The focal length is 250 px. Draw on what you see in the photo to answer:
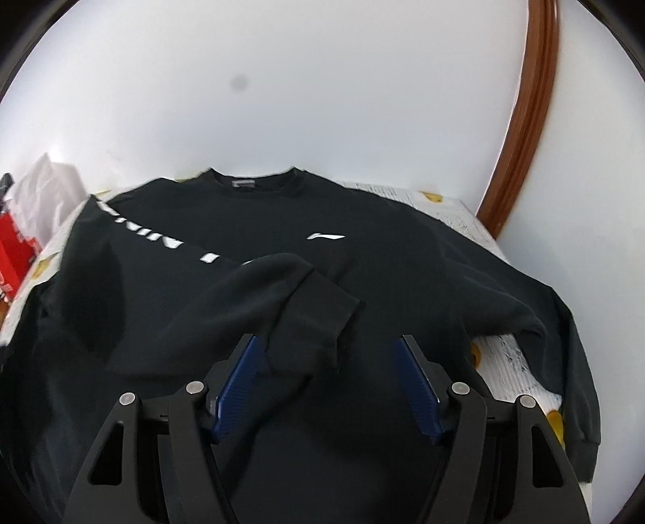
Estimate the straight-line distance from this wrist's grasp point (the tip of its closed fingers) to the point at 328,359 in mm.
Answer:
75

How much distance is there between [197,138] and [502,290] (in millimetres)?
542

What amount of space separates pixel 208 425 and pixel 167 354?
0.167 m

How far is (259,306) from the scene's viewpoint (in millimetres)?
217

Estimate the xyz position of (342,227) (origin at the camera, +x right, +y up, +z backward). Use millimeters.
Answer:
(21, 64, -328)

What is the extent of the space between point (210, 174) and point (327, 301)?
0.334 meters

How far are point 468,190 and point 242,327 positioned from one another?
54.6cm

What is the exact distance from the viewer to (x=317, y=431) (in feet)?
0.486

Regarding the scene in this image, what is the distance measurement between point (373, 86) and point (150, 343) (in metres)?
0.485

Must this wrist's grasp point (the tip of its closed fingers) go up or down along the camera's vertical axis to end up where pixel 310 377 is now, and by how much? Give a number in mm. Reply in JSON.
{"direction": "down", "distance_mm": 44}

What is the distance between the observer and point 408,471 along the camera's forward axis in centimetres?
12.5

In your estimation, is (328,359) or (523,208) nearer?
(328,359)

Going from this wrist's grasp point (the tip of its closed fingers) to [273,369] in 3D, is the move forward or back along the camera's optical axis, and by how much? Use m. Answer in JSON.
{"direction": "forward", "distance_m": 0.053}

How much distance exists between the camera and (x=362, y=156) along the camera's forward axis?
0.434 meters

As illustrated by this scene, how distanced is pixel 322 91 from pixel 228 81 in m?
0.166

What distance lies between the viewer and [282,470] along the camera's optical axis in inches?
4.89

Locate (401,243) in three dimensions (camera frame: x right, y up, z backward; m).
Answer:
(0.094, 0.040, -0.303)

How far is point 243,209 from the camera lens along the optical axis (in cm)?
33.6

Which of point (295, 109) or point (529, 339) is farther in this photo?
point (295, 109)

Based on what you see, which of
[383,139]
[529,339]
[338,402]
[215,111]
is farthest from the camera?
[383,139]

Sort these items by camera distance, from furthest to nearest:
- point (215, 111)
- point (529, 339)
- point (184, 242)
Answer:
point (215, 111)
point (184, 242)
point (529, 339)

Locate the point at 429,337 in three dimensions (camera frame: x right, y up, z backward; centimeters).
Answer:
(9.0, -5.5, -20.4)

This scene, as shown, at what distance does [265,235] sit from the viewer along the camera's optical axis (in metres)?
0.304

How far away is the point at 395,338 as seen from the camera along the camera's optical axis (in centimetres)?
21.3

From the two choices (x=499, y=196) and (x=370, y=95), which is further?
(x=499, y=196)

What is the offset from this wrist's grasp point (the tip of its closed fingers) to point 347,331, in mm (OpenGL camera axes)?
(17, -14, -91)

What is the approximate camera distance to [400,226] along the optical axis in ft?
1.076
